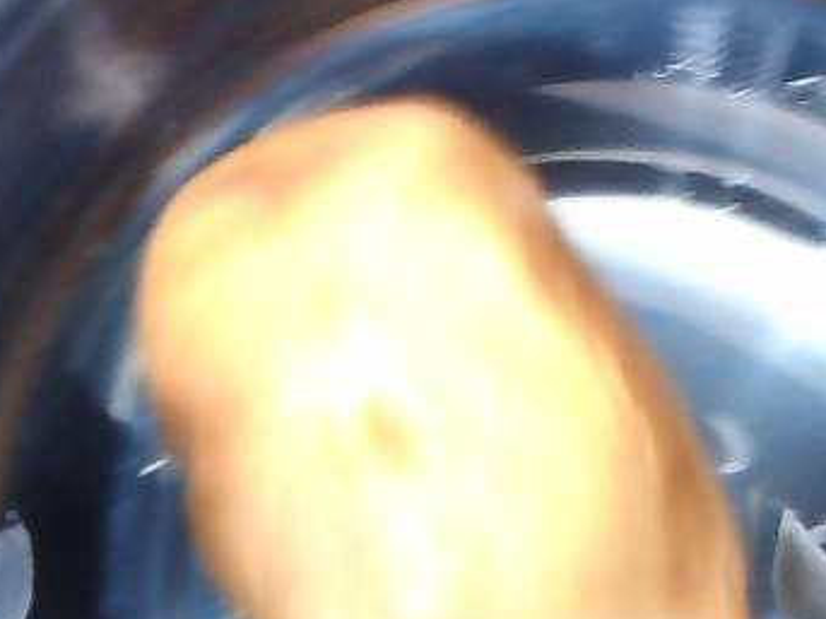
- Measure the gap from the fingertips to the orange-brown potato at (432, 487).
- 4.9 centimeters.
